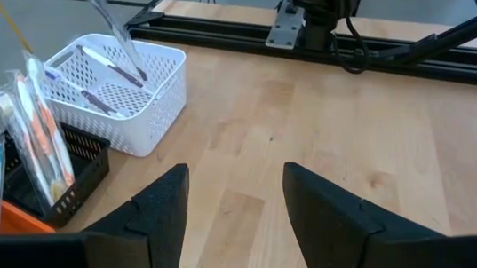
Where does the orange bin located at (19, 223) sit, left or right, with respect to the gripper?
Left
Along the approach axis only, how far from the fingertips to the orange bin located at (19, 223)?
14.0 cm
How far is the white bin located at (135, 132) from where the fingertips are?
25.3 cm
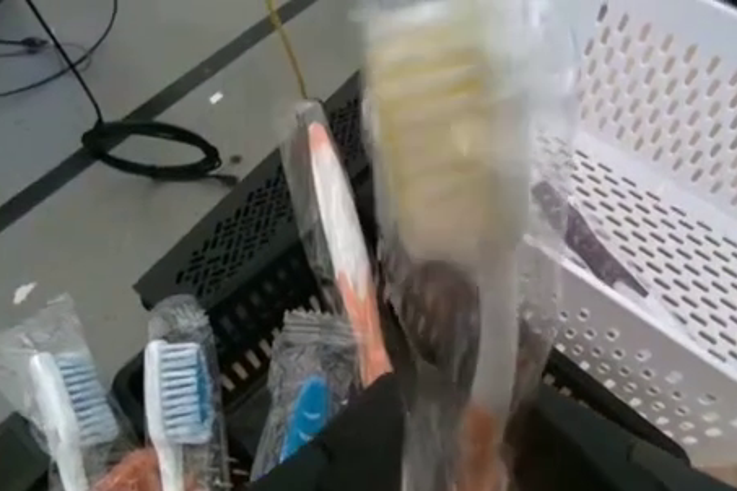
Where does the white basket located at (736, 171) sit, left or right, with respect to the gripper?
Right
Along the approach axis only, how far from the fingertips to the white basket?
15.7 cm
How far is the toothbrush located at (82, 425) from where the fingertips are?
10.8 cm
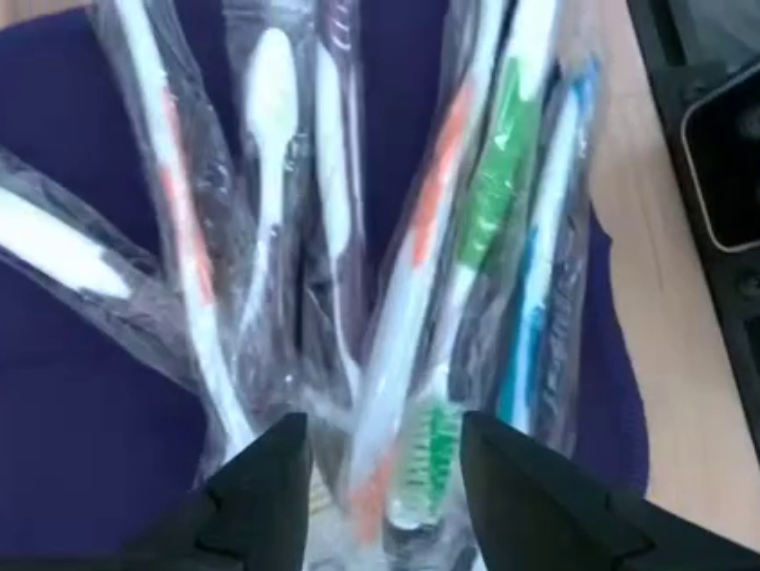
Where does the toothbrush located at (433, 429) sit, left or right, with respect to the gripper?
Right
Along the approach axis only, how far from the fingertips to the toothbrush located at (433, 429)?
1.8 cm
